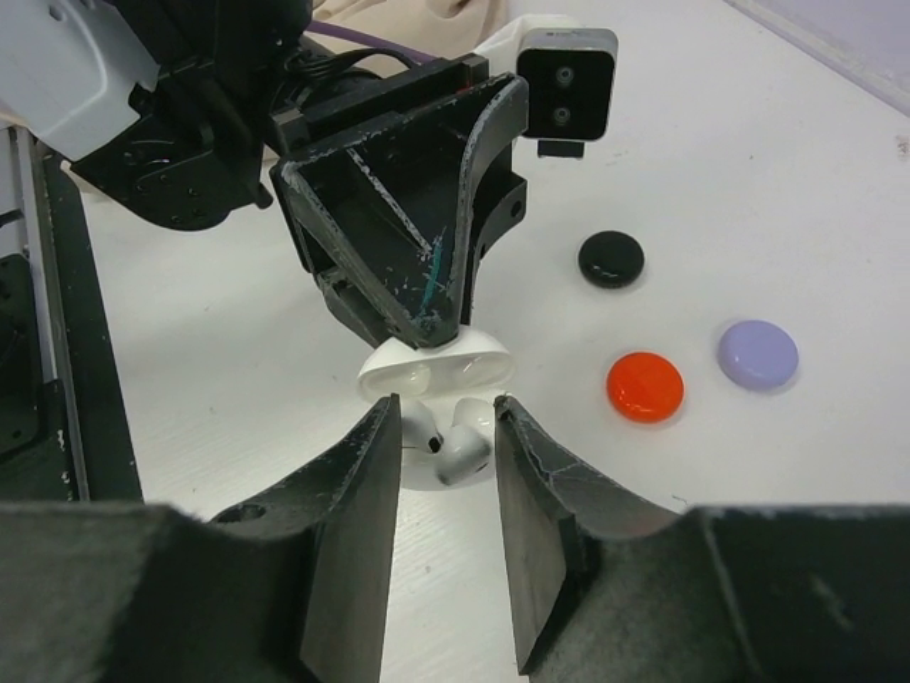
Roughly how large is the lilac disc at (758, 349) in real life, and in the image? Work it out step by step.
True span ≈ 4.9 cm
Edges: (758, 320), (758, 390)
Span in pixels = 390 − 320 = 70 px
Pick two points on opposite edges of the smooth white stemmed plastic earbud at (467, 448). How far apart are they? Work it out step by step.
True span ≈ 2.6 cm
Edges: (454, 484), (485, 401)
Span in pixels = √((485 − 454)² + (484 − 401)²) = 89 px
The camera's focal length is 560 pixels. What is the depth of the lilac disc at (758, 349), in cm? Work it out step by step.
Depth = focal length × true span ÷ span in pixels = 560 × 4.9 ÷ 70 = 39.2 cm
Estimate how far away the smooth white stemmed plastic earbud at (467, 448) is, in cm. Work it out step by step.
Depth = focal length × true span ÷ span in pixels = 560 × 2.6 ÷ 89 = 16.4 cm
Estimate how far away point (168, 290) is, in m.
0.457
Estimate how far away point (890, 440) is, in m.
0.345
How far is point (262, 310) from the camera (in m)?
0.437
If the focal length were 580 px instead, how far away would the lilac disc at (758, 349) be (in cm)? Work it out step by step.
Depth = focal length × true span ÷ span in pixels = 580 × 4.9 ÷ 70 = 40.6 cm
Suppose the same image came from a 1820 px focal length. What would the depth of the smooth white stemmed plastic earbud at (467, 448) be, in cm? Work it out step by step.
Depth = focal length × true span ÷ span in pixels = 1820 × 2.6 ÷ 89 = 53.2 cm
